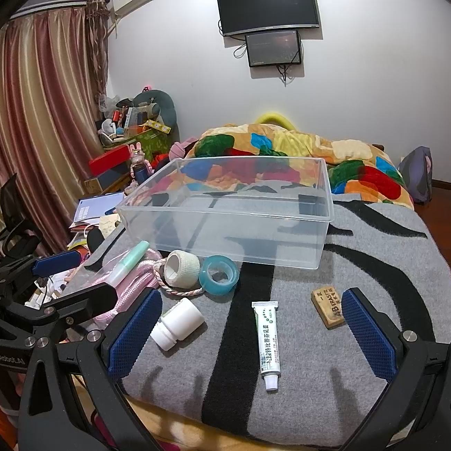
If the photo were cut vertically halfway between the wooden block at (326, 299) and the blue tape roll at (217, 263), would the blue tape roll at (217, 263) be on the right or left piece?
left

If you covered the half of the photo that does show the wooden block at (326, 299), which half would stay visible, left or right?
left

